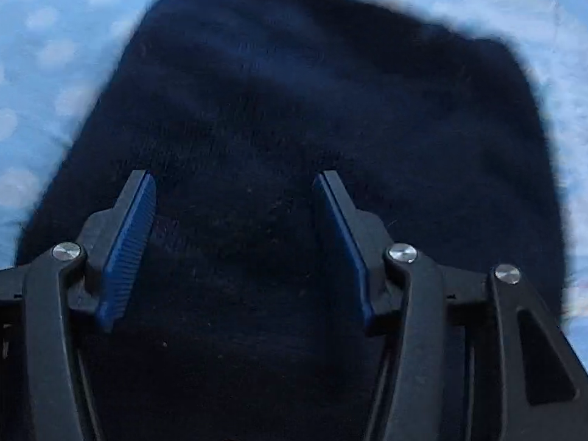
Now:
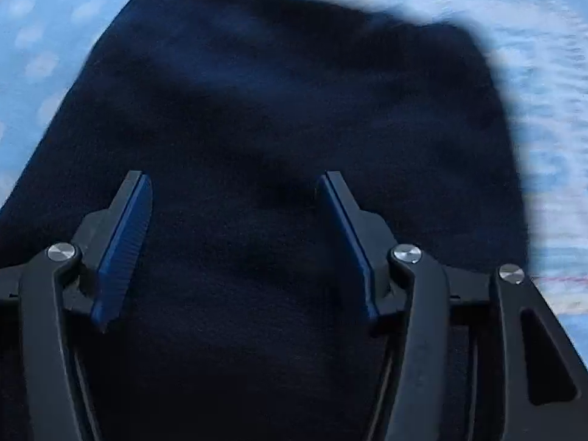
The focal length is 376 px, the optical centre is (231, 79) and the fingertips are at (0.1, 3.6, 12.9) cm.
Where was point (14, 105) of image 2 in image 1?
[28, 93]
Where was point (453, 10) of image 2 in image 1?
[477, 21]
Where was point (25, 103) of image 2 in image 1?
[41, 91]
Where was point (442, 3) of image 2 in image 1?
[467, 13]
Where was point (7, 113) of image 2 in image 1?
[21, 101]
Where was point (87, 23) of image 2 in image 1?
[109, 9]
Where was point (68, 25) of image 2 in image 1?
[87, 10]
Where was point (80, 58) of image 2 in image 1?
[113, 47]
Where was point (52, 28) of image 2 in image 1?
[68, 13]
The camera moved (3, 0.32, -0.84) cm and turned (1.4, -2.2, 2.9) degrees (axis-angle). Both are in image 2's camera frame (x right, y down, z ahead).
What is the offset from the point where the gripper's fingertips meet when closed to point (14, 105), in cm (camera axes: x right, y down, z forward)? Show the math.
Same point in image 1: (28, 93)
Lens distortion: too large to triangulate
Estimated depth ≈ 24.2 cm
Right of the camera ≈ -15.9 cm
Down from the camera ≈ 1.9 cm
From the fingertips = (right, down, depth) - fingertips = (-15.9, 1.9, 24.2) - (0.1, 3.6, 12.9) = (-16.0, -1.7, 11.3) cm
Would closing now pinch that exact spot? no
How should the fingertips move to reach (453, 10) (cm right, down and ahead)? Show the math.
Same point in image 1: (477, 21)
Lens distortion: too large to triangulate
Estimated depth ≈ 27.9 cm
Right of the camera ≈ 19.1 cm
Down from the camera ≈ -5.9 cm
From the fingertips = (right, down, depth) - fingertips = (19.1, -5.9, 27.9) - (0.1, 3.6, 12.9) = (19.0, -9.5, 15.0) cm
Would closing now pinch that exact spot? no
